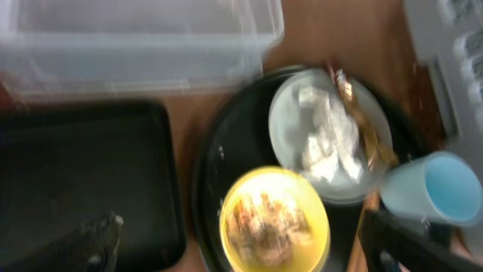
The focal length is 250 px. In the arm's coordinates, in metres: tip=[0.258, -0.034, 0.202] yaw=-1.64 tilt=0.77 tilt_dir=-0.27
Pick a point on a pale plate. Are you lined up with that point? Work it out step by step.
Pale plate: at (287, 125)
Where the gripper would land if it went straight down: (205, 214)
Gap right in the image ≈ 0.109 m
Gap up in the image ≈ 0.124 m
Image right, in the arm's axes = (cos(yaw), sin(yaw)) = (cos(-1.64), sin(-1.64)) = (-0.069, -0.998)
Image up, in the arm's axes = (-sin(yaw), cos(yaw)) = (0.998, -0.069)
Move = gap right × image right + gap up × image up = 0.109 × (-0.069, -0.998) + 0.124 × (0.998, -0.069) = (0.116, -0.117) m
New position = tip + move = (0.258, -0.034) + (0.116, -0.117) = (0.374, -0.151) m
Distance to move = √(0.116² + (-0.117)²) = 0.165 m
Lined up (within 0.02 m)? 0.165 ≥ 0.02, so no
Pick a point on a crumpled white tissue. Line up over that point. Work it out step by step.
Crumpled white tissue: at (324, 132)
Where the gripper would land if it went straight down: (205, 214)
Gap right in the image ≈ 0.165 m
Gap up in the image ≈ 0.116 m
Image right, in the arm's axes = (cos(yaw), sin(yaw)) = (cos(-1.64), sin(-1.64)) = (-0.069, -0.998)
Image up, in the arm's axes = (-sin(yaw), cos(yaw)) = (0.998, -0.069)
Move = gap right × image right + gap up × image up = 0.165 × (-0.069, -0.998) + 0.116 × (0.998, -0.069) = (0.104, -0.173) m
New position = tip + move = (0.258, -0.034) + (0.104, -0.173) = (0.362, -0.207) m
Distance to move = √(0.104² + (-0.173)²) = 0.202 m
Lined up to begin with (within 0.02 m)? 0.202 ≥ 0.02, so no
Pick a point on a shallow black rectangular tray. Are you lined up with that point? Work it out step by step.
Shallow black rectangular tray: at (75, 174)
Where the gripper would land if it went straight down: (205, 214)
Gap right in the image ≈ -0.151 m
Gap up in the image ≈ 0.043 m
Image right, in the arm's axes = (cos(yaw), sin(yaw)) = (cos(-1.64), sin(-1.64)) = (-0.069, -0.998)
Image up, in the arm's axes = (-sin(yaw), cos(yaw)) = (0.998, -0.069)
Move = gap right × image right + gap up × image up = -0.151 × (-0.069, -0.998) + 0.043 × (0.998, -0.069) = (0.053, 0.148) m
New position = tip + move = (0.258, -0.034) + (0.053, 0.148) = (0.311, 0.114) m
Distance to move = √(0.053² + 0.148²) = 0.157 m
Lined up (within 0.02 m)? 0.157 ≥ 0.02, so no
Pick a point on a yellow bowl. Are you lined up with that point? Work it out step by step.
Yellow bowl: at (274, 221)
Where the gripper would land if it went straight down: (205, 214)
Gap right in the image ≈ 0.080 m
Gap up in the image ≈ -0.007 m
Image right, in the arm's axes = (cos(yaw), sin(yaw)) = (cos(-1.64), sin(-1.64)) = (-0.069, -0.998)
Image up, in the arm's axes = (-sin(yaw), cos(yaw)) = (0.998, -0.069)
Move = gap right × image right + gap up × image up = 0.080 × (-0.069, -0.998) + (-0.007) × (0.998, -0.069) = (-0.013, -0.079) m
New position = tip + move = (0.258, -0.034) + (-0.013, -0.079) = (0.245, -0.113) m
Distance to move = √((-0.013)² + (-0.079)²) = 0.080 m
Lined up (within 0.02 m)? 0.080 ≥ 0.02, so no
